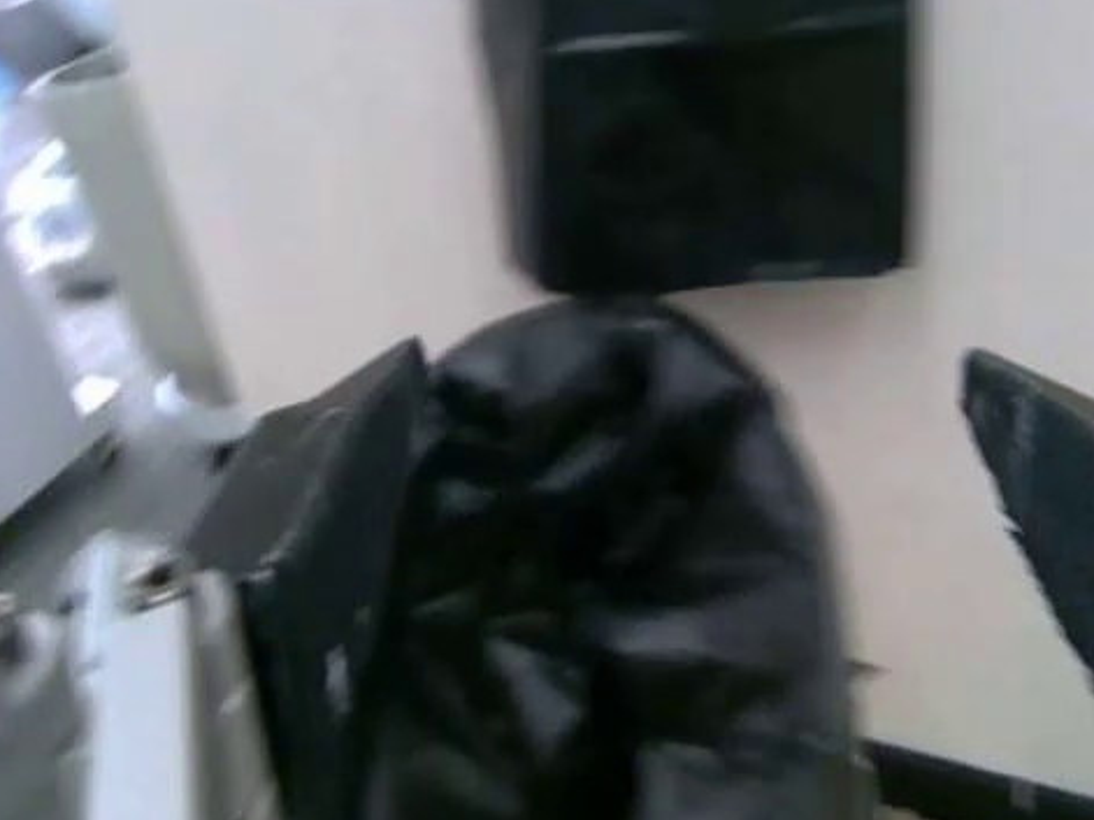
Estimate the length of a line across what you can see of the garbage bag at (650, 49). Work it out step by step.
Physical size: about 24.9 cm
Endpoints: (484, 49), (907, 49)
Size in pixels = 907 - 484 = 423 px
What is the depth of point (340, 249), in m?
0.621
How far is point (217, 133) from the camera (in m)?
0.635
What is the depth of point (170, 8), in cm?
60.6
